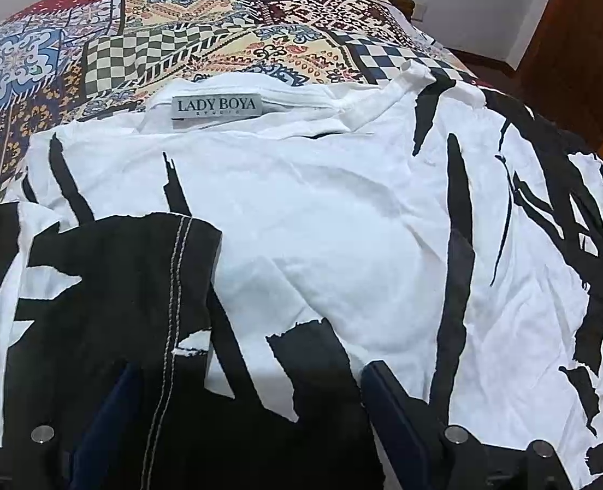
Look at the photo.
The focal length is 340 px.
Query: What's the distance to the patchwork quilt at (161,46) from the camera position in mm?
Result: 294 mm
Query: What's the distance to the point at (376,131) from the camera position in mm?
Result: 157 mm
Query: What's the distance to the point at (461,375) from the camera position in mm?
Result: 105 mm
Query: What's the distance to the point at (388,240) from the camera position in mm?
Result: 127 mm
